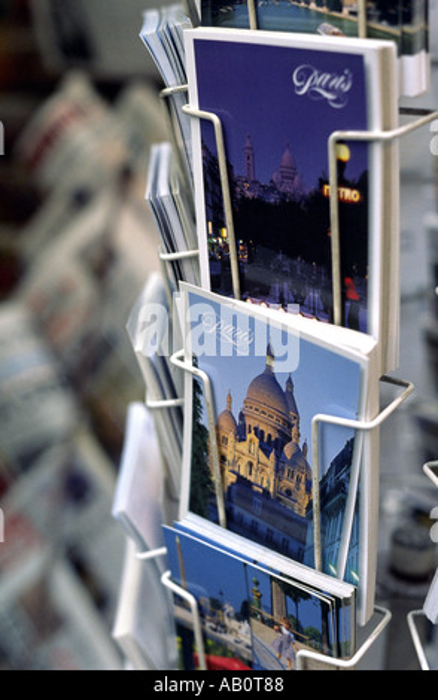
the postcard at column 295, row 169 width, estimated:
8.7 cm.
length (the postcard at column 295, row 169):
16.0 cm.
